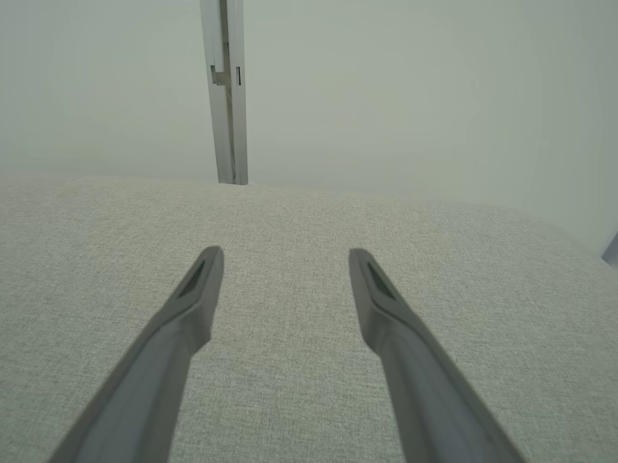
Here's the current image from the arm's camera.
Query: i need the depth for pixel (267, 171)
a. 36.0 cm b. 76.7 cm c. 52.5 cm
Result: b
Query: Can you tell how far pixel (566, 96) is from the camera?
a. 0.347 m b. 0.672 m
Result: b
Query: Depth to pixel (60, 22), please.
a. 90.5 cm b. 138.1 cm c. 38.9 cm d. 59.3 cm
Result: d
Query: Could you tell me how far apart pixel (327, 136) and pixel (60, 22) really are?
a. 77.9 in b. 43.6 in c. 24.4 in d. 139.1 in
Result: c
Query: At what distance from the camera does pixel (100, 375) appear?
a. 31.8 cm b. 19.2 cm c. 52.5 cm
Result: b
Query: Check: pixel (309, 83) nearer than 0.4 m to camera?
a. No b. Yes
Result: a
